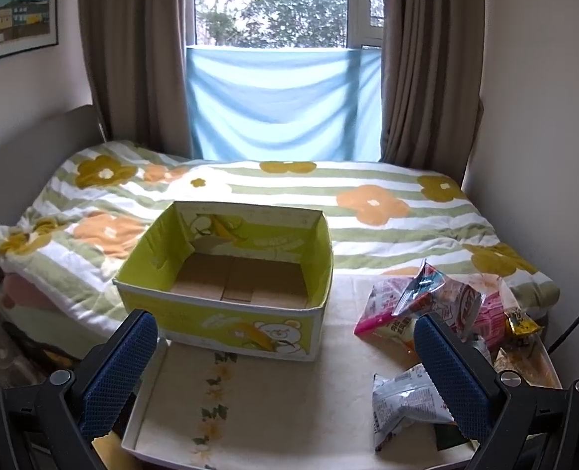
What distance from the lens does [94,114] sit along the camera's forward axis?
4.556ft

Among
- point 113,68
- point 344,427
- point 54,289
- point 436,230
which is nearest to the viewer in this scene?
point 344,427

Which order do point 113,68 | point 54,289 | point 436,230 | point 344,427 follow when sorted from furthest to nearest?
point 113,68, point 436,230, point 54,289, point 344,427

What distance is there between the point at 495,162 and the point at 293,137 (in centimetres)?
108.3

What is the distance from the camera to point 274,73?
4.786 feet

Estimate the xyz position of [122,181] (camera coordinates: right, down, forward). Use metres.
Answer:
(-0.781, -0.248, 1.260)

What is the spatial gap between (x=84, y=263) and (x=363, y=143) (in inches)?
58.26

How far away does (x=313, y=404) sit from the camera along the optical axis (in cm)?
36.6

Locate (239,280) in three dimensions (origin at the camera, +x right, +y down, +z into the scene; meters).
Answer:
(-0.096, 0.088, 0.576)

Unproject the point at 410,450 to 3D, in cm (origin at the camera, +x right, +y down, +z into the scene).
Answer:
(15.2, 27.2, 29.2)

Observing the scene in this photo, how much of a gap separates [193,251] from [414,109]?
52.97 inches

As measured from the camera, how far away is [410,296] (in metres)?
0.402

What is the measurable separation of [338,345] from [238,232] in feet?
0.997

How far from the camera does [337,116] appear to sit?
1567mm

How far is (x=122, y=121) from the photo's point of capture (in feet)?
4.669

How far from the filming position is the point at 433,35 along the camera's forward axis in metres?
1.135

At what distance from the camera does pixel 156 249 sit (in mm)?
530

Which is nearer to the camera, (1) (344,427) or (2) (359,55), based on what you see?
(1) (344,427)

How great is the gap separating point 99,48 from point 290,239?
1.562 m

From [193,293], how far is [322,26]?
1.498m

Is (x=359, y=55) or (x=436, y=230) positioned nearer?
(x=436, y=230)

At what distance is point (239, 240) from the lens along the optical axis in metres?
0.628

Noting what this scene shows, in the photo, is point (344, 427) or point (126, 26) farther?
point (126, 26)
